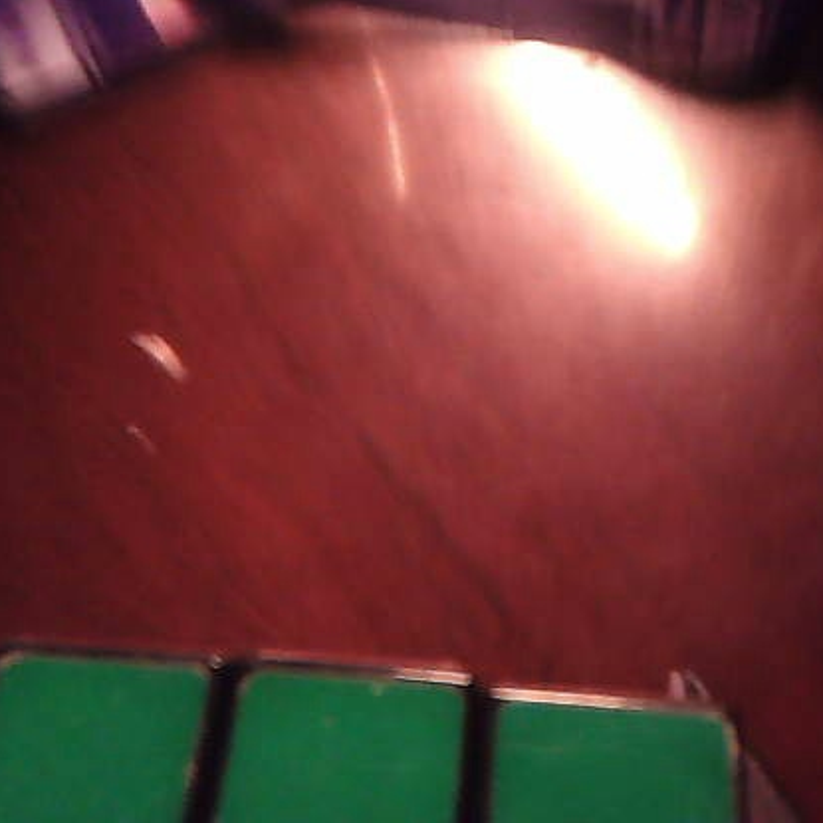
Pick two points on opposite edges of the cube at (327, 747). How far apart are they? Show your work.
True size: about 1.7 cm
Endpoints: (230, 742), (463, 756)
Size in the image = sqrt((463 - 230)^2 + (756 - 742)^2) = 233 px
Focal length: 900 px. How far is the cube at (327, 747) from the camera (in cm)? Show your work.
Distance = focal length * true size / size in the image = 900 * 1.7 / 233 = 6.6 cm
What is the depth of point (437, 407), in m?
0.147
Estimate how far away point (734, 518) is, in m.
0.135
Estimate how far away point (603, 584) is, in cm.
13.3
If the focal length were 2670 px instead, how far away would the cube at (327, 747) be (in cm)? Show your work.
Distance = focal length * true size / size in the image = 2670 * 1.7 / 233 = 19.5 cm
